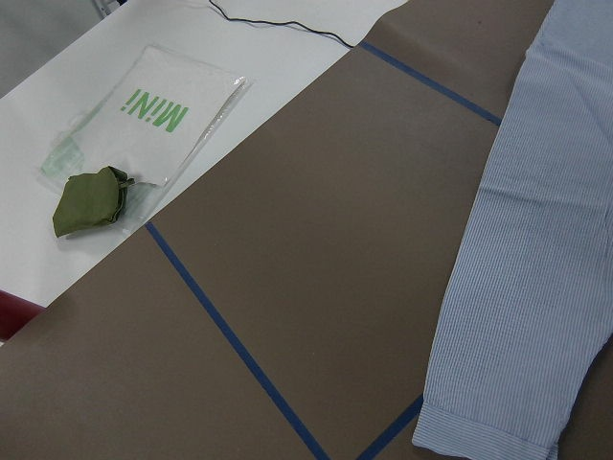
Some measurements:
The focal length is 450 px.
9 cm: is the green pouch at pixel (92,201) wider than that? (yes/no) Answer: yes
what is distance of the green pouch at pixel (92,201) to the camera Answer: about 735 mm
